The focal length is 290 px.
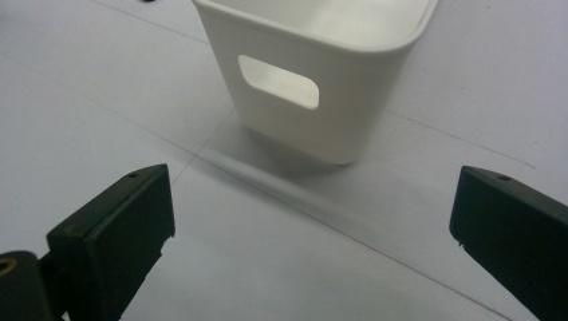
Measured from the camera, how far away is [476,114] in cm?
19.6

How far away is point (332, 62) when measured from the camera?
4.06 inches

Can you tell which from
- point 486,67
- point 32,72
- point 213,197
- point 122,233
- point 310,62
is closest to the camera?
point 122,233

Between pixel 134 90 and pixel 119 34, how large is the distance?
0.076 m

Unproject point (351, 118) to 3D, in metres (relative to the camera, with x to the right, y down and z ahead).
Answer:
(0.031, -0.019, 0.130)

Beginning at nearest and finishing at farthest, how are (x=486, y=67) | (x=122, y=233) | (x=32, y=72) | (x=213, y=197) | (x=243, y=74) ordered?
(x=122, y=233), (x=243, y=74), (x=213, y=197), (x=486, y=67), (x=32, y=72)

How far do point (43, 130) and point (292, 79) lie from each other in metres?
0.185

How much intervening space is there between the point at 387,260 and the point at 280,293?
0.194 feet

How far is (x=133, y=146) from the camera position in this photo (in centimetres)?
19.9

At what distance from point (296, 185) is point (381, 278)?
0.225 ft

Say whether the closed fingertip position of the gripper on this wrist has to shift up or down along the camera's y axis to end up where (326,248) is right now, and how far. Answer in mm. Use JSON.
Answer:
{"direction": "down", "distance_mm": 42}

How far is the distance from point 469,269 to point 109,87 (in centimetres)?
27.1

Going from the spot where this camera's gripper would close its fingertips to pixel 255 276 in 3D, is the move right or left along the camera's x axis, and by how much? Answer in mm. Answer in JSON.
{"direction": "left", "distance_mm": 24}

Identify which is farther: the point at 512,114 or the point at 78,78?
the point at 78,78

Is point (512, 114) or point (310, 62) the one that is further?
point (512, 114)

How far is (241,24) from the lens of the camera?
0.111 meters

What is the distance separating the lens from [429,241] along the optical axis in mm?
158

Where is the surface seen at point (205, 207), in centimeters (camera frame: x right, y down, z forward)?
(-4.6, 2.9, 17.4)

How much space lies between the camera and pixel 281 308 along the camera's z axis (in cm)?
14.6

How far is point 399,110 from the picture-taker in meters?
0.201

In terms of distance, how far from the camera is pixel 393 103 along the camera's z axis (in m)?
0.205

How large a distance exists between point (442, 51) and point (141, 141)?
0.775 ft

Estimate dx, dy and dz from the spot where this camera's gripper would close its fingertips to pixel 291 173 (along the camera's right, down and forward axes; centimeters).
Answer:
(-0.4, 0.2, 7.0)

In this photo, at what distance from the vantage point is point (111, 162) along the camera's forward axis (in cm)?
19.3

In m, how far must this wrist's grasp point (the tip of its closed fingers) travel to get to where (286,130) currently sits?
0.059

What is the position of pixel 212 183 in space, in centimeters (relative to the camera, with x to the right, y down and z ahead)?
(-4.4, 1.5, 18.2)

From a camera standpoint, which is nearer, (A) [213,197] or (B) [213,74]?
(A) [213,197]
